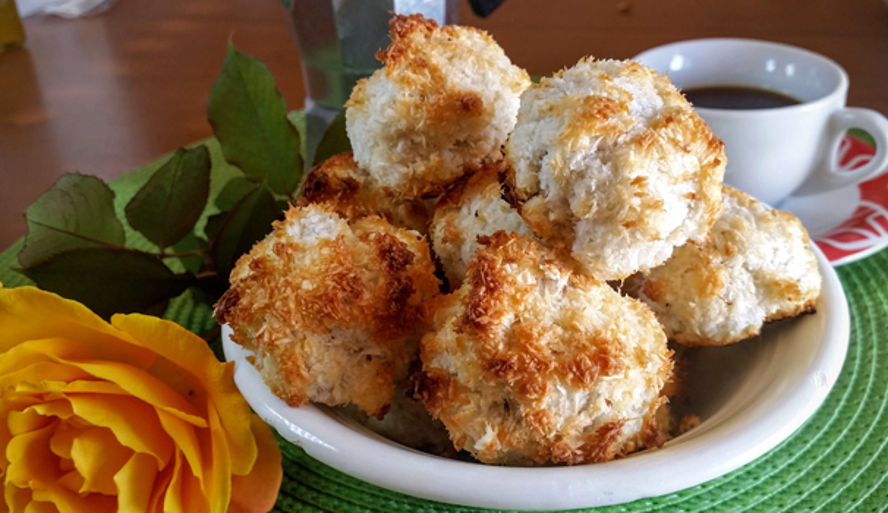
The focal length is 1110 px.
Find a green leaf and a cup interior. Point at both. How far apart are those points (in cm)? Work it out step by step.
Green leaf: pixel (109, 279), depth ≈ 28.4 cm
Cup interior: pixel (748, 66), depth ≈ 38.4 cm
Gap in the image plane ≈ 20.3 cm
Depth gap = 38.4 - 28.4 = 10.0 cm
Total distance = √(gap in the image plane² + depth gap²) = √(20.3² + 10.0²) = 22.6 cm
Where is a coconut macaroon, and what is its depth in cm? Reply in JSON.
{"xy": [542, 361], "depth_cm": 21.8}
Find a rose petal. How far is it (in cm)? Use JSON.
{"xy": [204, 374], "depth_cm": 24.3}
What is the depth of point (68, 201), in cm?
28.7
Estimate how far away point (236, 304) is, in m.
0.236
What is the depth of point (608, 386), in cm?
21.8
